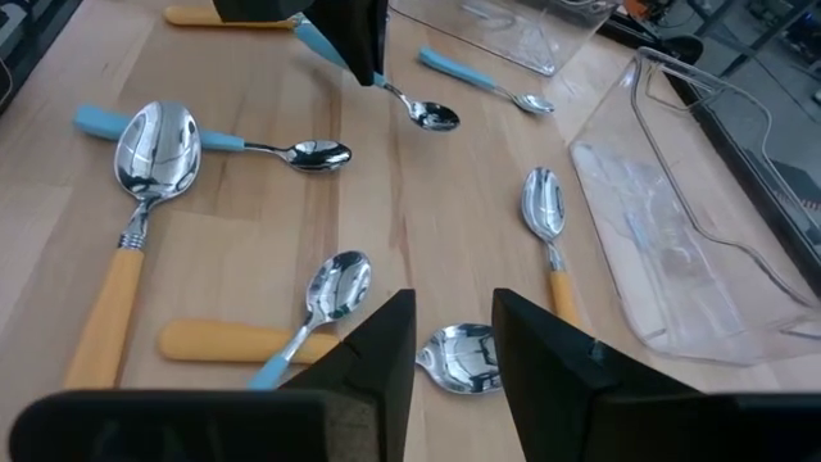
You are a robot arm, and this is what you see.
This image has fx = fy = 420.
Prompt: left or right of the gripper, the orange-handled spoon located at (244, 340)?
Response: Left.

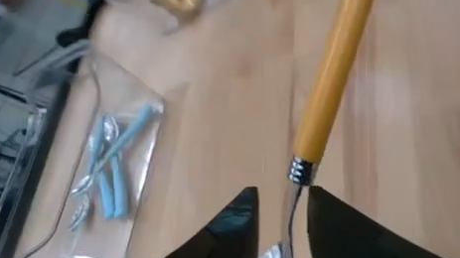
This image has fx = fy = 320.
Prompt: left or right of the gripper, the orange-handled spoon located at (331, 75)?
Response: Right.

